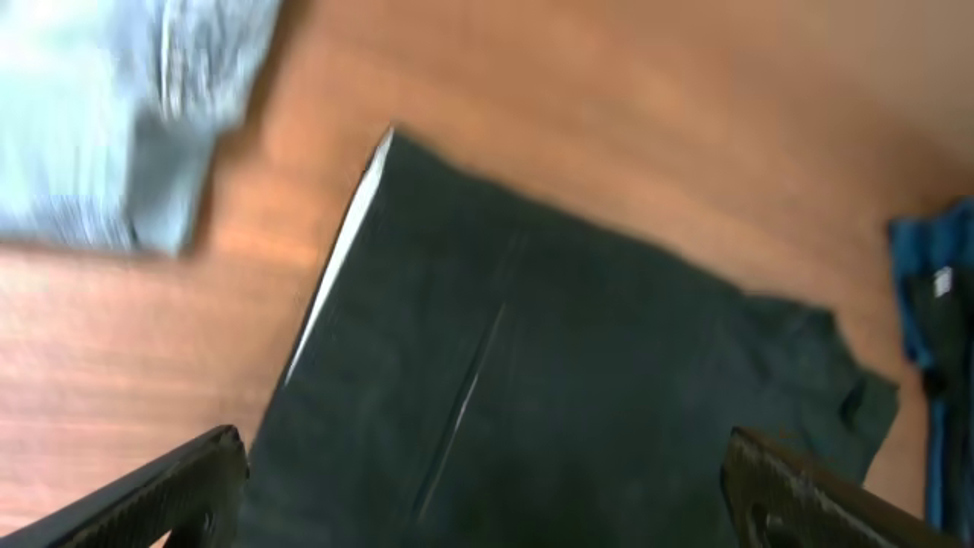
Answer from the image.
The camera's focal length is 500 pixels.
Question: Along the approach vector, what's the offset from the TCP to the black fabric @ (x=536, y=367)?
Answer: about 0.191 m

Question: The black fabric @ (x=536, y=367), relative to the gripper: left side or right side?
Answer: right

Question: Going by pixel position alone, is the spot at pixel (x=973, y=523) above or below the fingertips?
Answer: below

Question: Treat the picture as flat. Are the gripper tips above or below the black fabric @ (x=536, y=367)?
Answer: below

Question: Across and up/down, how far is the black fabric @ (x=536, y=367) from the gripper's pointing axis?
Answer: 0.032 m right, then 0.122 m down

